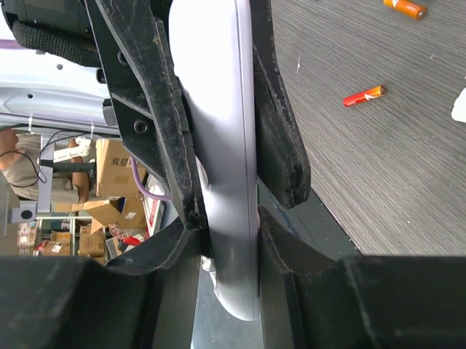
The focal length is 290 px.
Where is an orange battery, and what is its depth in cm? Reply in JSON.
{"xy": [379, 91], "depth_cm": 26.7}
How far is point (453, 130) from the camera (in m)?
0.222
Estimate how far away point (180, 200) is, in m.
0.072
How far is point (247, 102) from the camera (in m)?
0.075
